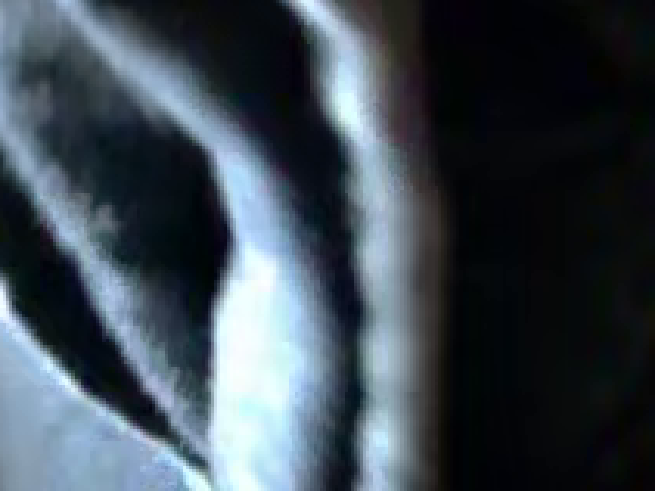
(1) What distance separates the spot at pixel 516,119 from the camera? Answer in cm.
Solution: 12.4 cm.
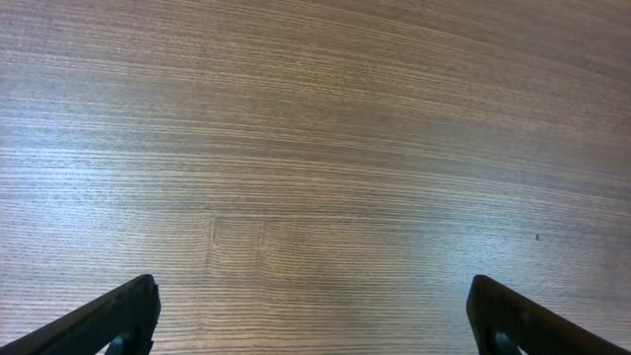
(2) What distance separates the spot at pixel 73,214 from the camera? Answer in cm.
Solution: 21.8 cm.
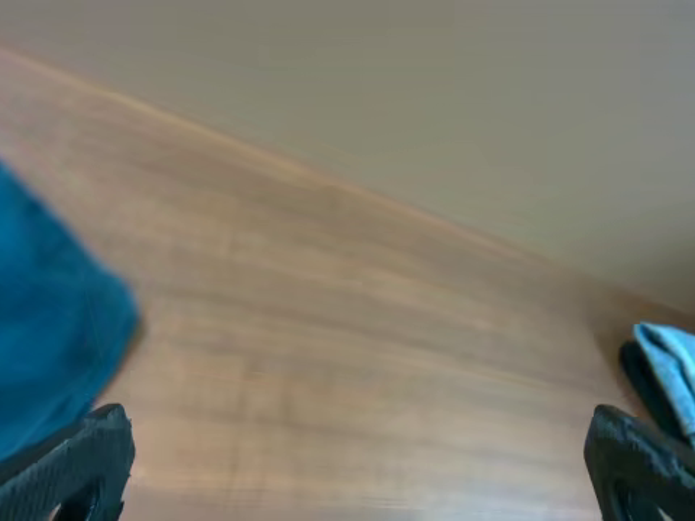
(3) What distance separates the spot at pixel 495,102 from the camera? Answer in cm.
Solution: 52.5 cm.
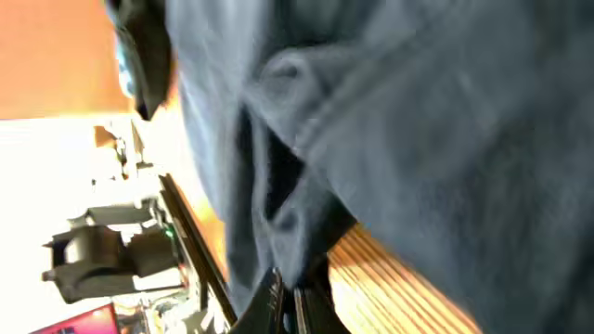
(4) What distance separates the spot at pixel 106,149 from the camera? Answer in cm.
Solution: 182.1 cm.
